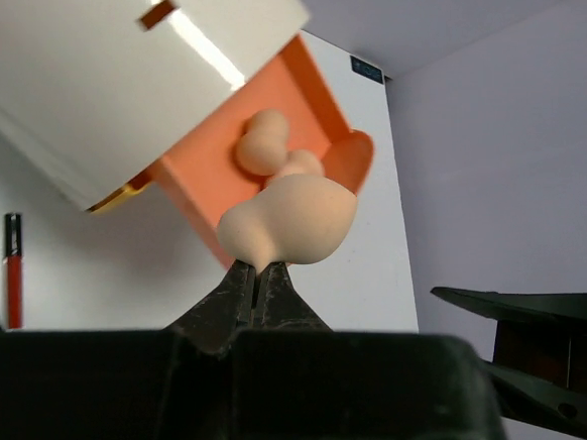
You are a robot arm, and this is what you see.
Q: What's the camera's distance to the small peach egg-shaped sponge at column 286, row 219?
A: approximately 12.8 centimeters
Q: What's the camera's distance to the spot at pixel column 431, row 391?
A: approximately 3.1 centimeters
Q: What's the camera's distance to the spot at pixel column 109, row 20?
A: approximately 19.7 centimeters
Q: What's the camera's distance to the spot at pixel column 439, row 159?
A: approximately 81.5 centimeters
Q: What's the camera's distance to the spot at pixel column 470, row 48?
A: approximately 77.3 centimeters
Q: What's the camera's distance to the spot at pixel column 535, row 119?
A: approximately 69.6 centimeters
